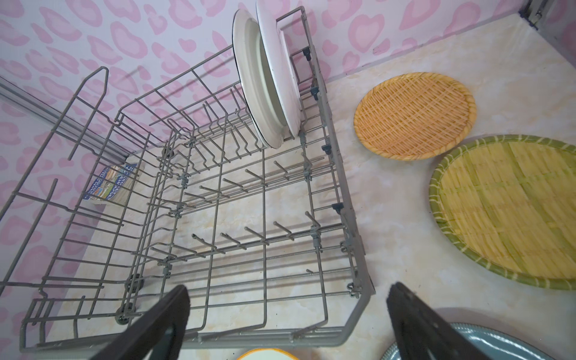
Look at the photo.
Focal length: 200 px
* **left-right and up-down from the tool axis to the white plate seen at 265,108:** left: 1 inch, up: 2 inches
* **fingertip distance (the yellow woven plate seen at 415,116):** 15 inches
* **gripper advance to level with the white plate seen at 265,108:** 9 inches
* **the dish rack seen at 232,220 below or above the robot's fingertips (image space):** above
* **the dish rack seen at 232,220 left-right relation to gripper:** left
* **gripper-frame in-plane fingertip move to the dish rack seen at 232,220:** left: 4 inches, down: 7 inches
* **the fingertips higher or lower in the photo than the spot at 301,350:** higher
